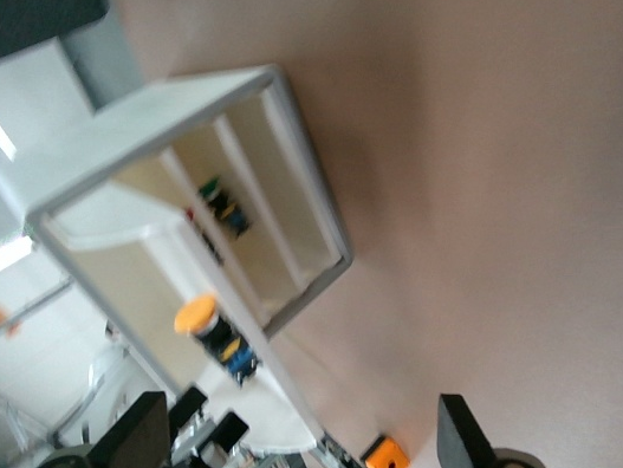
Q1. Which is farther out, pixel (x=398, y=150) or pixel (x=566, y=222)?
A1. pixel (x=398, y=150)

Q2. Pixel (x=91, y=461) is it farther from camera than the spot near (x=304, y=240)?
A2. no

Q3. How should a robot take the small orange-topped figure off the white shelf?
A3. Grip it gently around the body and lift it clear of the shelf edge before pulling it out.

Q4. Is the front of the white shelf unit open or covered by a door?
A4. Open

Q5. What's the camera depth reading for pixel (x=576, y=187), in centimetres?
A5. That's 31.6 cm.

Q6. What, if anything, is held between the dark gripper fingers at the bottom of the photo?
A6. Nothing appears to be held between the gripper fingers.

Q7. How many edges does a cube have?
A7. Twelve

